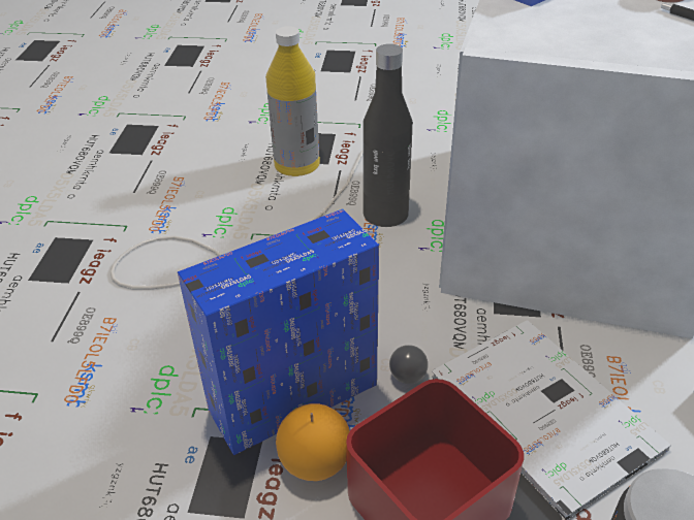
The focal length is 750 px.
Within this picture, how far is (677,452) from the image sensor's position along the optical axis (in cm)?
71.1

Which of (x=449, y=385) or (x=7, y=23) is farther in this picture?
(x=7, y=23)

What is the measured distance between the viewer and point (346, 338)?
2.306 ft

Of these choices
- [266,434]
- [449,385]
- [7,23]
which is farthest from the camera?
[7,23]

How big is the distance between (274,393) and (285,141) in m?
0.437

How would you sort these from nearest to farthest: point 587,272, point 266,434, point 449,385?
1. point 449,385
2. point 266,434
3. point 587,272

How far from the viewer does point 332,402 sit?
2.465ft

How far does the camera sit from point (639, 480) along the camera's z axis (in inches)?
22.55

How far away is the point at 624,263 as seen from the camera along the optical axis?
2.556 ft

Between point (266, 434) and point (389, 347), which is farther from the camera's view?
point (389, 347)

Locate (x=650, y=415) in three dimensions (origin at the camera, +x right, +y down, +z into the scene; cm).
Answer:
(29.8, 15.3, 74.3)

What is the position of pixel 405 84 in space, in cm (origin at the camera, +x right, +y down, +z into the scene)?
(9.7, -29.4, 125.3)

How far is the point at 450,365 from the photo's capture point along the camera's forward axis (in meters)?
0.782

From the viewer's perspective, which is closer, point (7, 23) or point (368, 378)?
point (368, 378)

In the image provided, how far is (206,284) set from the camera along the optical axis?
2.020 ft

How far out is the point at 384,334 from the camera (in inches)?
32.66

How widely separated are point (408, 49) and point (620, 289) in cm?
70.8

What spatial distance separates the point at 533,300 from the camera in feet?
2.776

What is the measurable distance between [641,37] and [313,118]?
0.449 meters

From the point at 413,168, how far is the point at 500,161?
0.334 meters

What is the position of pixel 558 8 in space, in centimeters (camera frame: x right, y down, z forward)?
(21.1, -25.1, 75.2)

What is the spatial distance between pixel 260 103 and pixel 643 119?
0.688 metres

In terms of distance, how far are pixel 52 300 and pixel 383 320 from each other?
0.390 metres
